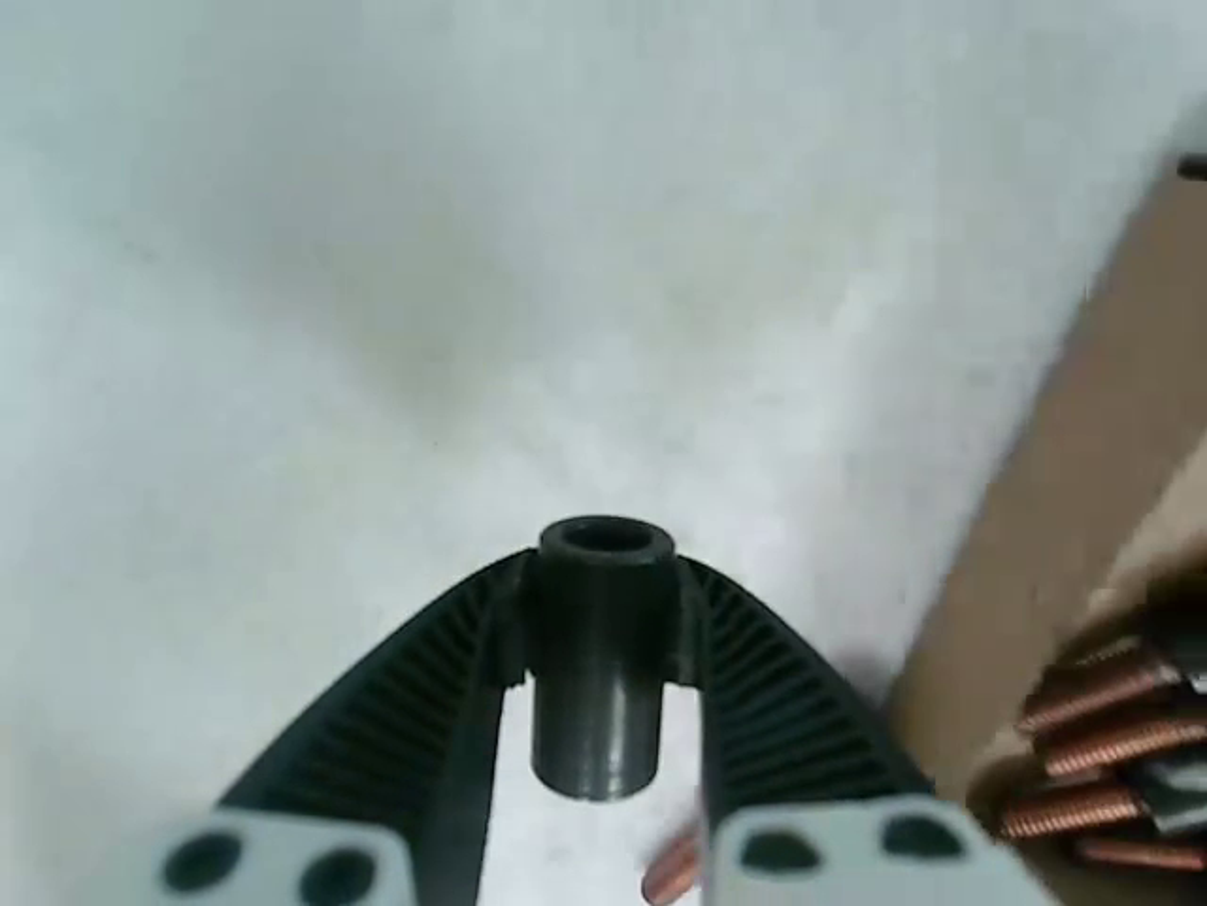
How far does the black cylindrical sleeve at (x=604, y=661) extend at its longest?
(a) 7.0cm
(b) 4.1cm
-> (b) 4.1cm
